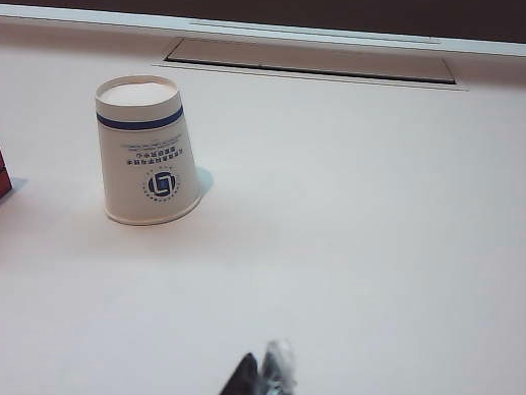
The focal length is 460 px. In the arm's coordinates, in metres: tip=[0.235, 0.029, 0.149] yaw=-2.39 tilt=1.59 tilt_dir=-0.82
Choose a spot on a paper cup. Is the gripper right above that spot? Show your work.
Paper cup: pixel (149, 165)
Where the gripper would land: below the image
Gap right in the image ≈ -0.095 m
Gap up in the image ≈ 0.205 m
Image right, in the arm's axes = (cos(yaw), sin(yaw)) = (cos(-2.39), sin(-2.39)) = (-0.731, -0.683)
Image up, in the arm's axes = (-sin(yaw), cos(yaw)) = (0.683, -0.731)
Move = gap right × image right + gap up × image up = -0.095 × (-0.731, -0.683) + 0.205 × (0.683, -0.731) = (0.209, -0.085) m
Target = tip + move = (0.235, 0.029) + (0.209, -0.085) = (0.444, -0.056) m
Distance to move = √(0.209² + (-0.085)²) = 0.226 m
Lined up (within 0.02 m)? 0.226 ≥ 0.02, so no
